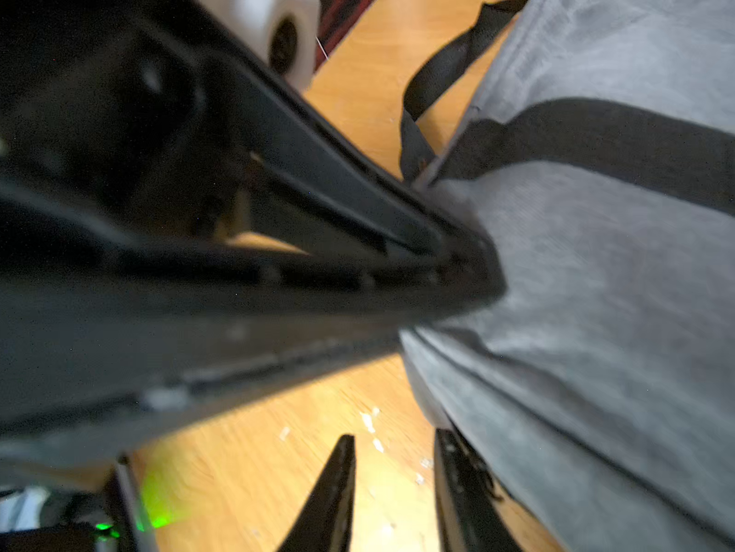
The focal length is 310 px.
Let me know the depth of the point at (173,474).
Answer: Close to 26.9 centimeters.
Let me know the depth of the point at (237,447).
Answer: Close to 24.9 centimeters.
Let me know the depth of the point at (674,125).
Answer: Close to 8.2 centimeters.
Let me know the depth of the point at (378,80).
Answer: Close to 38.8 centimeters.
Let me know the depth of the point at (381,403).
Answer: Close to 20.9 centimeters.
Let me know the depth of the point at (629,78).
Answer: Close to 9.8 centimeters.
